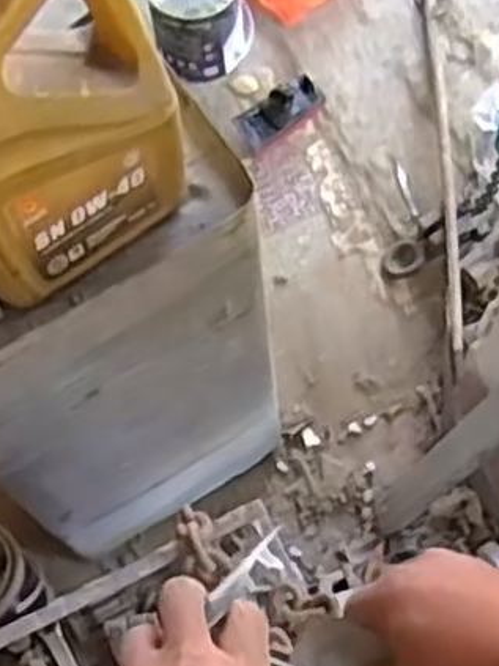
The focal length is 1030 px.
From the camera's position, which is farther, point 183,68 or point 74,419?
point 183,68

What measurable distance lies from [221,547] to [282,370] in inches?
33.45

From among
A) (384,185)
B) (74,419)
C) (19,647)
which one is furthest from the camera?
(384,185)

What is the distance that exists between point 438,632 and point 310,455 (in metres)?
1.04

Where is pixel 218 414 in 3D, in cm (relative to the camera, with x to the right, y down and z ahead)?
(-3.8, 10.3, 128.1)

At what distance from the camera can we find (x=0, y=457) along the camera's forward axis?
1.04 metres

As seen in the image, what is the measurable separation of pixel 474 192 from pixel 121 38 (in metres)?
0.95

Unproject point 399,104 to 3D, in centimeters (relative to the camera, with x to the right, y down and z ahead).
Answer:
(25.0, -37.5, 174.1)

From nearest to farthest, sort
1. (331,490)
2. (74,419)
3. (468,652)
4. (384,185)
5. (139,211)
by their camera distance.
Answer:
(468,652)
(139,211)
(74,419)
(331,490)
(384,185)

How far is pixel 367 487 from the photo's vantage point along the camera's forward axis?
4.839 feet

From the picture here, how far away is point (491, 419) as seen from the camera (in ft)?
3.51

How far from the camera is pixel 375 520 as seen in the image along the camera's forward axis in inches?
57.02

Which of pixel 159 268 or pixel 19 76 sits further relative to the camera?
pixel 159 268

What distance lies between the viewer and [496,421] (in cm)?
106.7

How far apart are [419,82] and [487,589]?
54.63 inches

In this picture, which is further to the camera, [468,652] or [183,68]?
[183,68]

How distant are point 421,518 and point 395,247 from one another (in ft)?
1.48

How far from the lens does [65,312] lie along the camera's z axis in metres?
0.93

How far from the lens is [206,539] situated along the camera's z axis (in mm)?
736

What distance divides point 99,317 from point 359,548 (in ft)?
2.12

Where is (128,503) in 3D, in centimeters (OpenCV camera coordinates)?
(-15.5, 21.9, 131.5)

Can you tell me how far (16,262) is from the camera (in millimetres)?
866

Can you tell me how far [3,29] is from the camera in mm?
728
